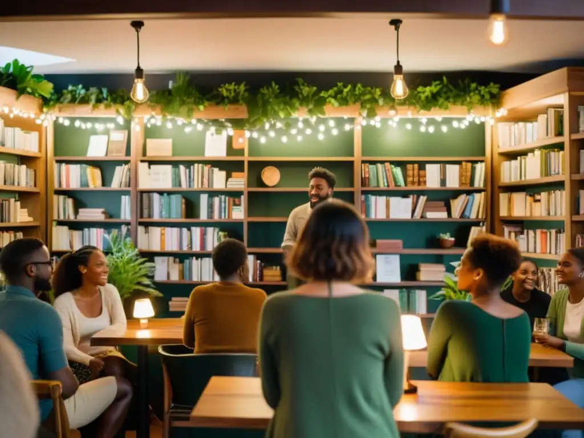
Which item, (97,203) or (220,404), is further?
(97,203)

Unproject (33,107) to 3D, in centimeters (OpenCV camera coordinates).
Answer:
(-257, -111, 690)

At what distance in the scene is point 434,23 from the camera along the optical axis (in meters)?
5.34

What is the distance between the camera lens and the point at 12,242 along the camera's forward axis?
3242mm

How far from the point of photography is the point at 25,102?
6738 mm

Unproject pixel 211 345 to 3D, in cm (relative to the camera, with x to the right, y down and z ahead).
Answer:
(-41, 66, 358)

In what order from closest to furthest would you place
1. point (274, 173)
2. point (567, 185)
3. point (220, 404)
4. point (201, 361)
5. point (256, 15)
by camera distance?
1. point (220, 404)
2. point (201, 361)
3. point (256, 15)
4. point (567, 185)
5. point (274, 173)

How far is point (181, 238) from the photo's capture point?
23.8 ft

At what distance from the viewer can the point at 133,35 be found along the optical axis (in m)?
5.77

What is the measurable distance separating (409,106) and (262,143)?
160 cm

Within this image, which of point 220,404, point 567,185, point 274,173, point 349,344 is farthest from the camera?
point 274,173

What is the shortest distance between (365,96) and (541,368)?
343 cm

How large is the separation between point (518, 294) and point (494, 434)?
230 cm

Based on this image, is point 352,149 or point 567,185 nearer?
point 567,185

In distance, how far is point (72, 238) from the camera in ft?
23.9

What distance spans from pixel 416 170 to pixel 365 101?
915mm

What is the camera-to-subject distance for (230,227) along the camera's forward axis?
7.42 meters

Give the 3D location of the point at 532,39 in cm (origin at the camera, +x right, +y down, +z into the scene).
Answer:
(205, -153, 590)

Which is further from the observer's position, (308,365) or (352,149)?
(352,149)

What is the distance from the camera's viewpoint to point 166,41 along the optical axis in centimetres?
597

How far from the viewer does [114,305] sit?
4.48 meters

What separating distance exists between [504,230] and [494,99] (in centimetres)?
132

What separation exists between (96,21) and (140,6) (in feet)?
4.42
